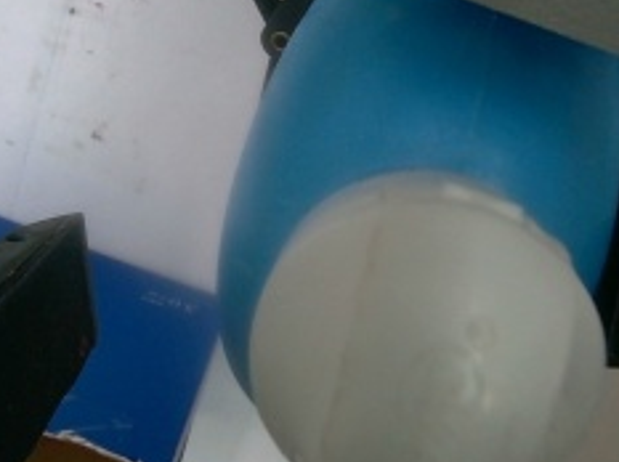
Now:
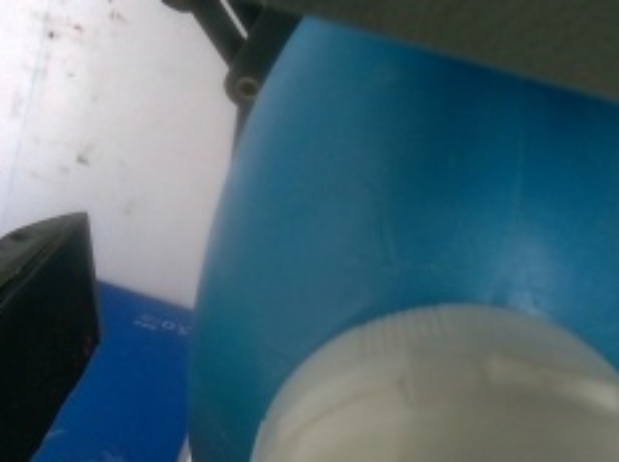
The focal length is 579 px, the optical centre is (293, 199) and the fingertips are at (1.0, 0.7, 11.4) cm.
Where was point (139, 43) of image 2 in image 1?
[159, 23]
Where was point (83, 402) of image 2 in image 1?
[93, 370]
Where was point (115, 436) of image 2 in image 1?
[124, 404]
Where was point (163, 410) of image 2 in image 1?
[169, 381]
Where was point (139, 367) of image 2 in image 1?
[146, 341]
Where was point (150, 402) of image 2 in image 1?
[156, 373]
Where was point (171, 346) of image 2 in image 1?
[176, 322]
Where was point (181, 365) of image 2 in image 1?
[187, 340]
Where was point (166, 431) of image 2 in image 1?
[172, 401]
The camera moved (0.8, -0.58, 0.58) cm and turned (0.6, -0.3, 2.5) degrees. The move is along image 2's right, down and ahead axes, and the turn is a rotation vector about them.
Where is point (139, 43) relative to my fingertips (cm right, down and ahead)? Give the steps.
In image 1: (159, 23)
Lens distortion: small
Without the rotation = (159, 23) rotated by (-0.6, 0.3, -2.5) degrees = (155, 36)
Parallax in x = 155 − 139 = 16 px
Pixels from centre = 155 − 293 = -138 px
Depth = (focal length × move right − pixels from centre × move ahead) ÷ parallax = (579 × 0.8 − (-138) × 0.58) ÷ 16 = (463.2 − (-80.04)) ÷ 16 = 543.24 ÷ 16 = 34.0 cm
Right of the camera = (x − centre x) × depth ÷ focal length = (139 − 293) × 34.0 ÷ 579 = -9.0 cm
Down from the camera = (y − centre y) × depth ÷ focal length = (43 − 199) × 34.0 ÷ 579 = -9.2 cm
Offset = (right, down, depth) − fingertips = (-9.0, -9.2, 34.0) − (1.0, 0.7, 11.4) = (-10.0, -9.9, 22.6) cm
Would the fingertips close on that exact spot? no
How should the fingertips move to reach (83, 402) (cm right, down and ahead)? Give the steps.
In image 1: (93, 370)
Lens distortion: small
Without the rotation = (93, 370) rotated by (-0.6, 0.3, -2.5) degrees = (104, 385)
Parallax in x = 104 − 83 = 21 px
Pixels from centre = 104 − 293 = -189 px
Depth = (focal length × move right − pixels from centre × move ahead) ÷ parallax = (579 × 0.8 − (-189) × 0.58) ÷ 21 = (463.2 − (-109.62)) ÷ 21 = 572.82 ÷ 21 = 27.3 cm
Right of the camera = (x − centre x) × depth ÷ focal length = (83 − 293) × 27.3 ÷ 579 = -9.9 cm
Down from the camera = (y − centre y) × depth ÷ focal length = (402 − 199) × 27.3 ÷ 579 = 9.6 cm
Offset = (right, down, depth) − fingertips = (-9.9, 9.6, 27.3) − (1.0, 0.7, 11.4) = (-10.9, 8.9, 15.9) cm
Would the fingertips close on that exact spot? no
